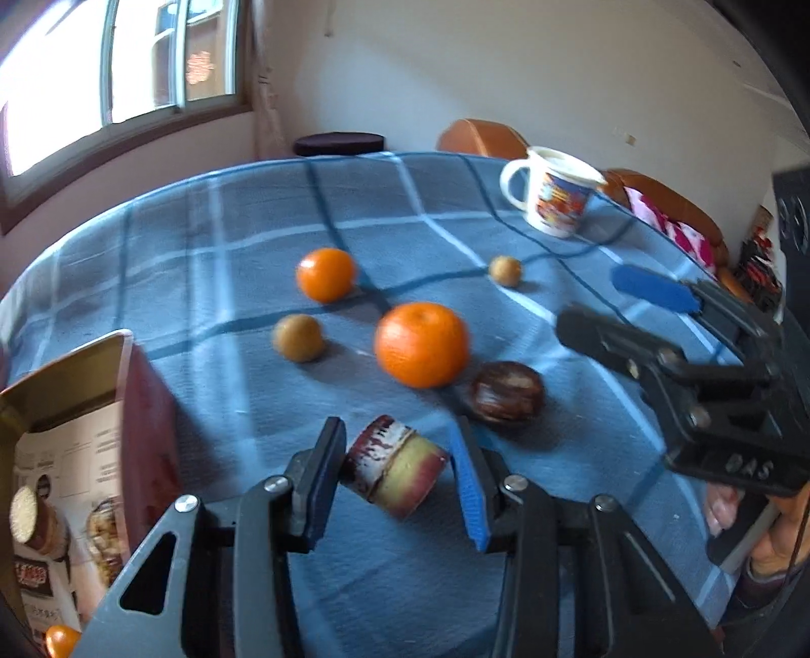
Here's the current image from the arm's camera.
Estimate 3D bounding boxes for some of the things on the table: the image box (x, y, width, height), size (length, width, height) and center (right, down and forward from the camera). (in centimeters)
brown chestnut: [471, 361, 74, 61]; [3.5, 3.0, 2.2]; [4.9, 3.4, 14.6] cm
round brown longan: [272, 314, 54, 49]; [2.8, 1.8, 2.0]; [-5.8, 0.6, 16.1] cm

